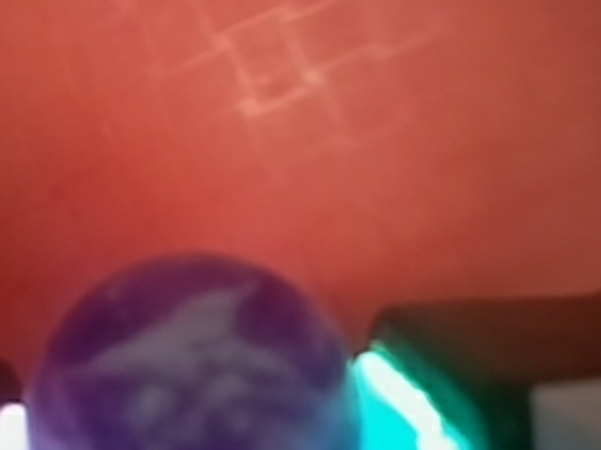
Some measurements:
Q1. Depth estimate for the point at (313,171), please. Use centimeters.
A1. about 7.5 cm

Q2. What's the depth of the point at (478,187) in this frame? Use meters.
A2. about 0.080 m

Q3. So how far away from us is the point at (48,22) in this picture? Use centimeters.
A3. about 6.5 cm

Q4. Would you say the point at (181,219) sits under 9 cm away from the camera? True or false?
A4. true

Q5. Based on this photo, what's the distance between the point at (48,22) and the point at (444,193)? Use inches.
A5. about 1.9 in

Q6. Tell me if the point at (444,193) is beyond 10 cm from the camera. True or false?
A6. false

